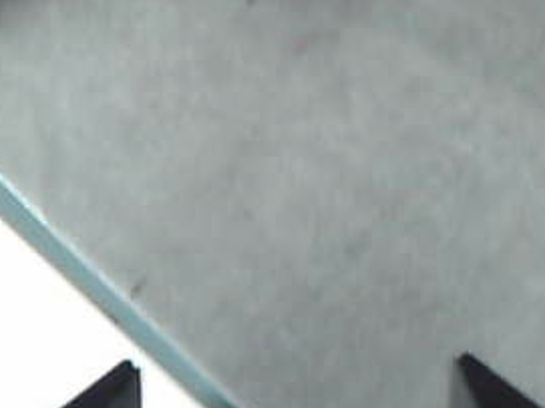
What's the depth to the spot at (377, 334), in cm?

36

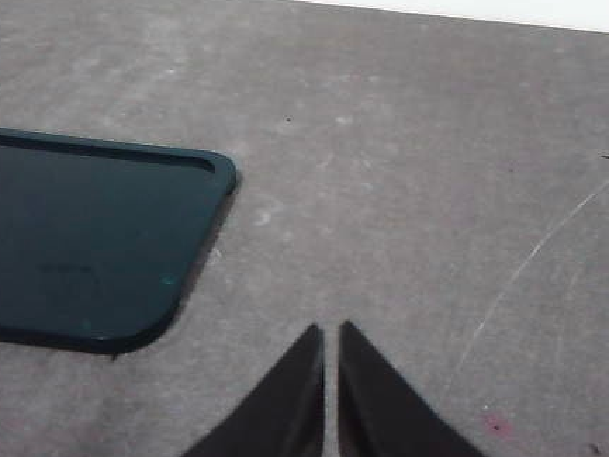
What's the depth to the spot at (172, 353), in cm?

27

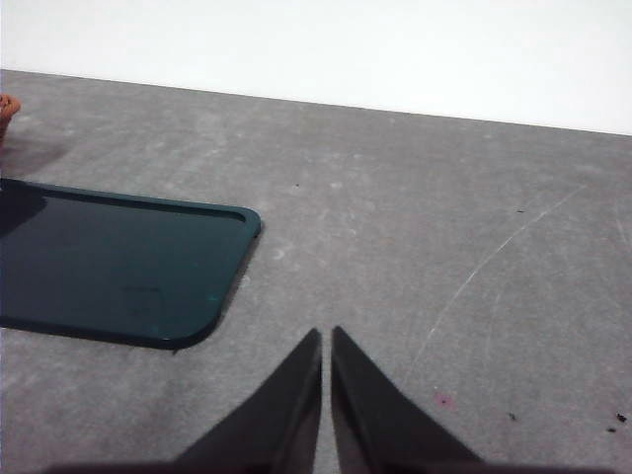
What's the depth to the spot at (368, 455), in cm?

7

